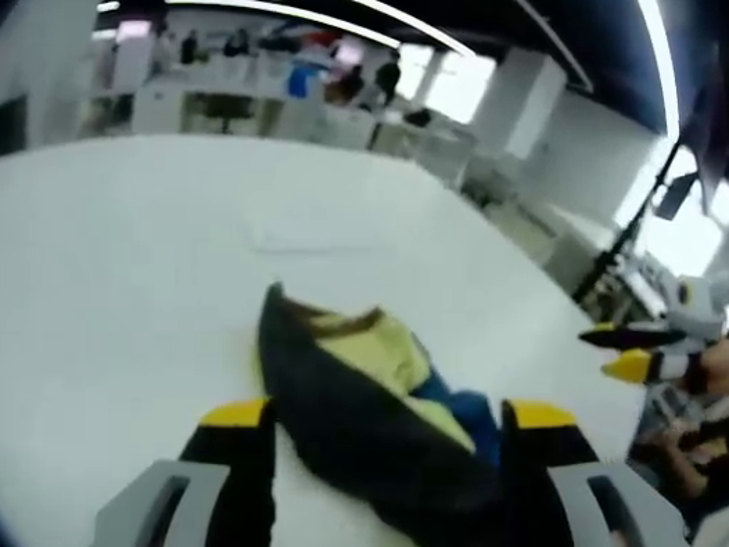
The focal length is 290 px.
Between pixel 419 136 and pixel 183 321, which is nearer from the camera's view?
pixel 183 321

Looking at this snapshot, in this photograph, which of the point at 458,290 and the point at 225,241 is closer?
the point at 225,241

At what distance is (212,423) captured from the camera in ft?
0.276

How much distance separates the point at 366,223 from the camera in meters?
0.595

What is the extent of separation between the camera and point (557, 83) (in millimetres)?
3066

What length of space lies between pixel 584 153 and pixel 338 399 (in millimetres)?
5301

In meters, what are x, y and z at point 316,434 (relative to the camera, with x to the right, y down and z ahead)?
(-0.039, 0.123, 0.202)

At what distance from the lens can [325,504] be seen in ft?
0.619

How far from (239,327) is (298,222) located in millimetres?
261

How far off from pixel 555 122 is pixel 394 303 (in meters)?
5.443

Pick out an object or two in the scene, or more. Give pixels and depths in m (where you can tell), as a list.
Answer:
- crumpled garment (372, 418): 0.211 m
- white table (83, 273)

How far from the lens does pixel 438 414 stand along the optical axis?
0.237 m

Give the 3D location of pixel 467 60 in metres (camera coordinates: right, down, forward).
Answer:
(2.158, -4.715, 4.933)

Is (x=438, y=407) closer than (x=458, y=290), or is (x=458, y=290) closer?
(x=438, y=407)

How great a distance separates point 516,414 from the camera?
88 millimetres

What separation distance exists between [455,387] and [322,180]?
1.858 feet

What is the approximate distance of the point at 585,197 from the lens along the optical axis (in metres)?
3.652

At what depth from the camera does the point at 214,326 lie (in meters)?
0.297
